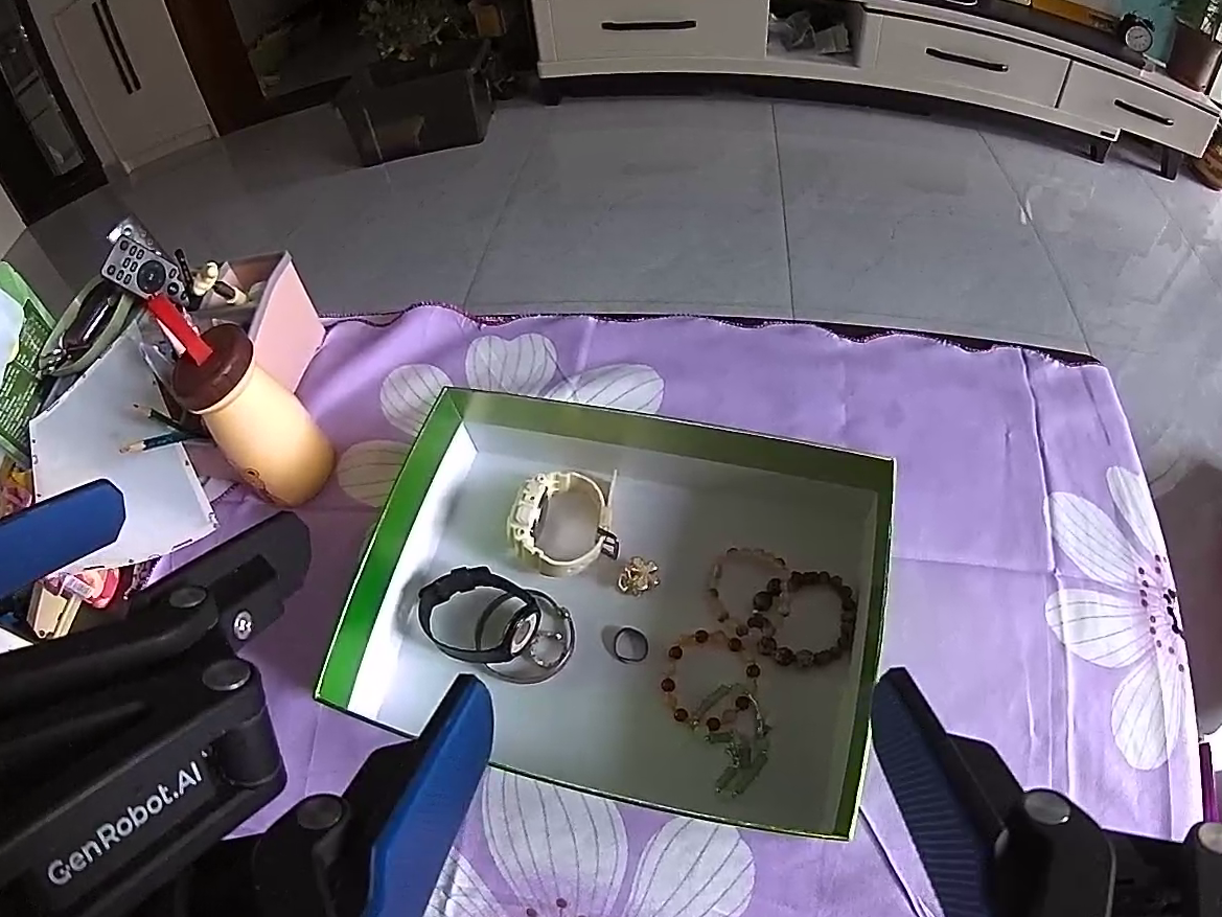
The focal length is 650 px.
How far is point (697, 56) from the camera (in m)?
1.35
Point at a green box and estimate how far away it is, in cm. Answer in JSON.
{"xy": [693, 493], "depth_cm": 41.4}
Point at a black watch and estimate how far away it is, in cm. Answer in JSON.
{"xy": [466, 577], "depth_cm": 36.5}
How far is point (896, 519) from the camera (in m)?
0.41
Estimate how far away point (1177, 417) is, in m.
0.99
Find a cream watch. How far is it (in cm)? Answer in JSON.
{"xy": [536, 493], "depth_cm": 37.4}
